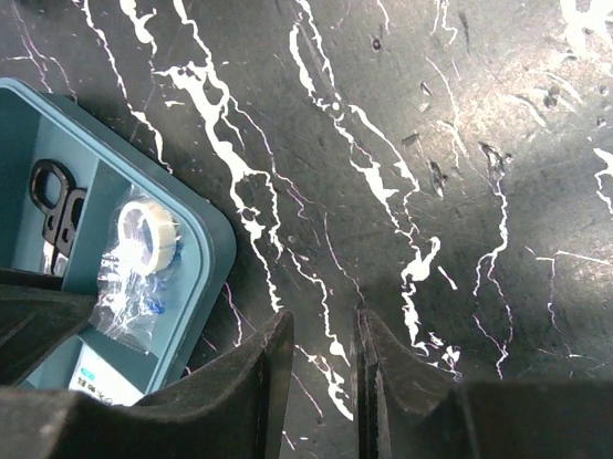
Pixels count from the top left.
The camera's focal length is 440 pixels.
1. Should the hand be moved left or right to match up with the blue tray at 35,126?
[a] right
[b] left
b
2. how far left or right do the fingers have to go to be in line with the scissors at 62,215
[a] 15.6 cm to the left
[b] 15.6 cm to the right
a
3. Along the approach vector, what's the offset from the TCP to the scissors at 62,215?
[a] 2.3 cm
[b] 5.0 cm
[c] 10.7 cm
[d] 1.1 cm
c
4. What's the approach distance from the fingertips to the blue tray at 35,126?
[a] 13.5 cm
[b] 20.3 cm
[c] 6.0 cm
[d] 9.0 cm
a
